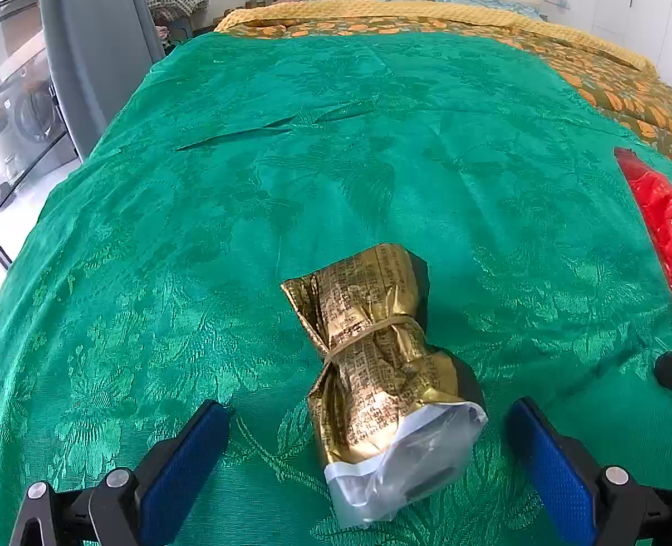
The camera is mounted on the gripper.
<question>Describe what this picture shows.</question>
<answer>A crumpled gold wrapper with a band around its middle lies on a shiny green patterned cloth between two gripper fingers with blue pads.</answer>
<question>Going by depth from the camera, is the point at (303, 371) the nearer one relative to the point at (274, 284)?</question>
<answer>yes</answer>
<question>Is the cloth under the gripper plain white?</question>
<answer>No, the cloth is green with a floral pattern.</answer>
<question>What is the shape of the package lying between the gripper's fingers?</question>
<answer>Like a bow or hourglass, pinched in the middle</answer>
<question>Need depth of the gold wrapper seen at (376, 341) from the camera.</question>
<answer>95 millimeters from the camera.</answer>
